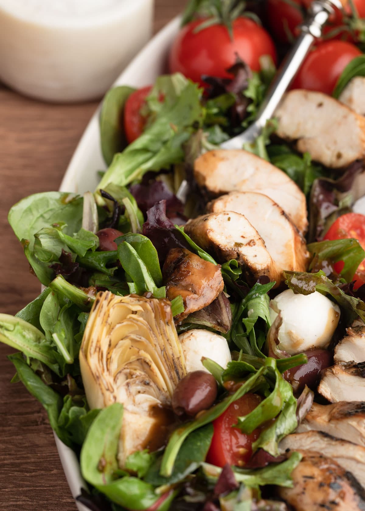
[request] How wide is the fresh mozzarella ball at column 304, row 321, so I know how far to open the claw? Measure in cm.
[reply] About 2.3 cm.
[request] I'm wondering how far the cherry tomato at column 218, row 48 is from the fresh mozzarella ball at column 304, row 321. Measure in cm.
[reply] About 16.1 cm.
[request] which one is more distant the cherry tomato at column 218, row 48 or the kalamata olive at column 309, row 369
[reply] The cherry tomato.
[request] The fresh mozzarella ball at column 304, row 321 and the baby lettuce leaf at column 158, row 139: which of them is farther from the lens?
[reply] The baby lettuce leaf.
[request] Need depth of the grilled chicken slice at column 250, row 180 from the camera. Measure in cm.
[reply] About 31.8 cm.
